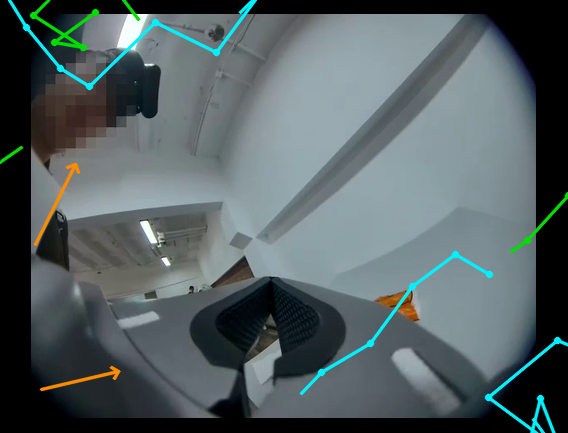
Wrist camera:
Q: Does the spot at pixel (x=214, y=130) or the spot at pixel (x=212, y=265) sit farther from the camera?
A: the spot at pixel (x=212, y=265)
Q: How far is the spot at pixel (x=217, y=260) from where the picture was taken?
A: 1723 mm
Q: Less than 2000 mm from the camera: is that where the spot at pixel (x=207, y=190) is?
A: yes
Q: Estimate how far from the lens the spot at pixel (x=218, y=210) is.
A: 1037 mm
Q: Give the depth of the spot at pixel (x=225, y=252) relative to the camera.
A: 1432 mm
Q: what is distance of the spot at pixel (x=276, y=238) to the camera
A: 817 mm
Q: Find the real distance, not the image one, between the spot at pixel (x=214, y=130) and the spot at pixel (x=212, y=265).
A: 2089 mm
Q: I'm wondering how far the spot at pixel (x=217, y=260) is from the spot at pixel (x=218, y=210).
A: 1086 mm
